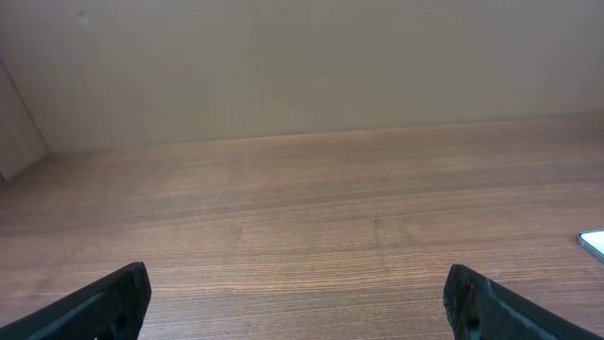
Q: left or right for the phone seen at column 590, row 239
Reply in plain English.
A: Compared with the jaws, the phone seen at column 590, row 239 is off to the right.
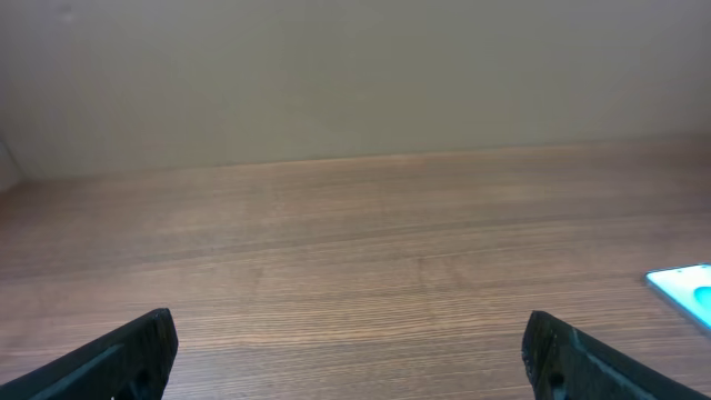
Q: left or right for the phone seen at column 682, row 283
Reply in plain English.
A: Compared with the jaws, the phone seen at column 682, row 283 is off to the right.
